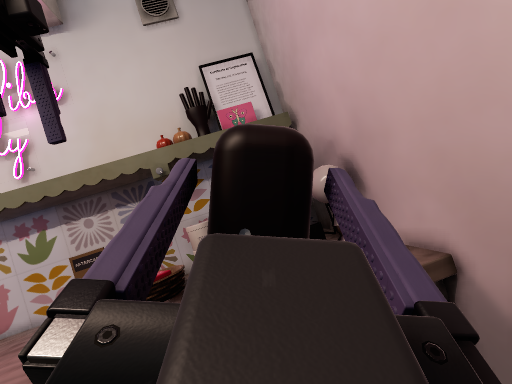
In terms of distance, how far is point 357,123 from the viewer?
591 millimetres

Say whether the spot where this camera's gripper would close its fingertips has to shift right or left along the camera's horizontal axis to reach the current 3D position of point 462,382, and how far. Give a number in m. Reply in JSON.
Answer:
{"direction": "right", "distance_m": 0.035}

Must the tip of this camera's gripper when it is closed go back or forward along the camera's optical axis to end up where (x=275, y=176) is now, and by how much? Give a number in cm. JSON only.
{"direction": "back", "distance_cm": 2.9}

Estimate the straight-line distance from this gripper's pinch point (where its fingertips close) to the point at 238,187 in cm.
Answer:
3.3

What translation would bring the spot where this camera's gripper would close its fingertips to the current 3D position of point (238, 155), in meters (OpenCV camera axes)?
(-0.013, -0.009, -0.029)

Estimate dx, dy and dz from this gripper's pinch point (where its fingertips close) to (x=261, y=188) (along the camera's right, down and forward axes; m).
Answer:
(-0.001, 0.009, -0.030)

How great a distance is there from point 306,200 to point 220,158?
2.05 inches

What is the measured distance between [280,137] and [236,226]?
2.07 inches

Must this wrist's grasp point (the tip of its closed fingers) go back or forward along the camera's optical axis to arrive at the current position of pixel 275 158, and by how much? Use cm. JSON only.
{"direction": "back", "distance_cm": 2.9}

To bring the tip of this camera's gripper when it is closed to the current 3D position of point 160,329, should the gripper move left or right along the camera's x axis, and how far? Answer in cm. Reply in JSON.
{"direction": "left", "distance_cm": 2.4}

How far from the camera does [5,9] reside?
26.7cm

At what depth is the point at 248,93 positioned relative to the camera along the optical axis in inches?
39.69

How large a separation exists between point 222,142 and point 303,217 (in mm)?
60

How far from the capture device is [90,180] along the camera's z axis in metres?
0.860

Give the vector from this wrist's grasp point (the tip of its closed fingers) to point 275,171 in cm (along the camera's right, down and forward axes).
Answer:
(0.6, 0.0, -2.9)

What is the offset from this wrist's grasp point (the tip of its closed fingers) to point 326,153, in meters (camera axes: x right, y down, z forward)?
(0.206, -0.104, 0.626)

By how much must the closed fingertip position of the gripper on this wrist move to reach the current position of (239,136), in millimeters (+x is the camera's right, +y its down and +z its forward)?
(-13, -19, -26)

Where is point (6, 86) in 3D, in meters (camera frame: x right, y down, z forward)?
(-0.898, -0.380, 0.960)

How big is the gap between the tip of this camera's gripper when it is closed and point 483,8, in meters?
0.334

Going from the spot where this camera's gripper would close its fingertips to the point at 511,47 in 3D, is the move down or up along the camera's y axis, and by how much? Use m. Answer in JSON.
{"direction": "up", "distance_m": 0.140}
